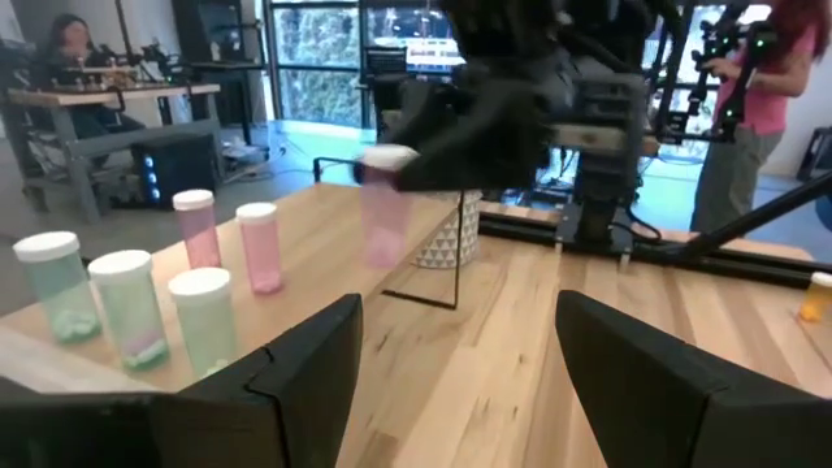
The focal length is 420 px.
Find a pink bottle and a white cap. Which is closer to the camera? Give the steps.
Pink bottle: pixel (255, 213), depth ≈ 28.3 cm
White cap: pixel (47, 246), depth ≈ 22.6 cm
Depths: 22.6 < 28.3
Answer: white cap
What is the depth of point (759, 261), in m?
0.665
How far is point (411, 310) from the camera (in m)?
0.551
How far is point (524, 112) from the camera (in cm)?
20.7
